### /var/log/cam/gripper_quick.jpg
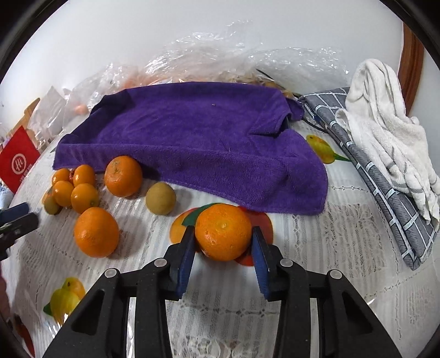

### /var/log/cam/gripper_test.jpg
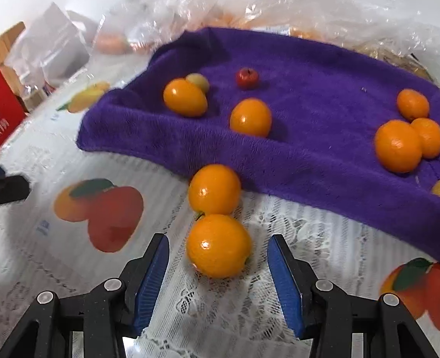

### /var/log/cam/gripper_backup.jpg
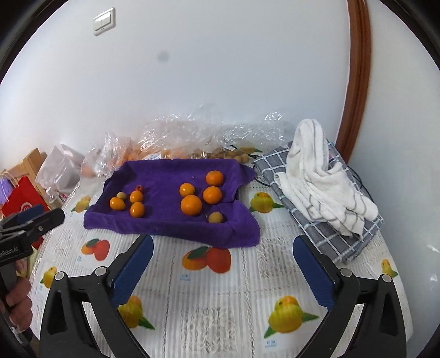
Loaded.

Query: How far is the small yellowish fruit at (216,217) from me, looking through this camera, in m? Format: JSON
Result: {"answer_m": 0.307}
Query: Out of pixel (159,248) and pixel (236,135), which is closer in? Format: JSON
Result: {"answer": "pixel (159,248)"}
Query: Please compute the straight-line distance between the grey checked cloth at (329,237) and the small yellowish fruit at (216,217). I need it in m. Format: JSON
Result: {"answer_m": 0.216}
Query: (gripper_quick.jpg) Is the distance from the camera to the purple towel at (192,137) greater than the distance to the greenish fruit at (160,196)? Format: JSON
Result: {"answer": true}
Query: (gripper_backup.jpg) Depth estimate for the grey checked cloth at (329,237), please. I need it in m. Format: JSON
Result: {"answer_m": 0.254}
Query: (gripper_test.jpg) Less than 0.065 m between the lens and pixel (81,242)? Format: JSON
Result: {"answer": false}
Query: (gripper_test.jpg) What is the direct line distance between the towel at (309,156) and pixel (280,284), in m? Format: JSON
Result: {"answer_m": 0.071}
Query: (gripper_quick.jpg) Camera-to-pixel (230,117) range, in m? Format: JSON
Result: {"answer_m": 0.240}
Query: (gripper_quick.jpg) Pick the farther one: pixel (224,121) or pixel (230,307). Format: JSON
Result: {"answer": "pixel (224,121)"}
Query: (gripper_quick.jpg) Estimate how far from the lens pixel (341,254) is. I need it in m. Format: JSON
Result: {"answer_m": 0.111}
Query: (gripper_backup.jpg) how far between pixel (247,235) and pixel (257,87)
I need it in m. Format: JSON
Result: {"answer_m": 0.399}
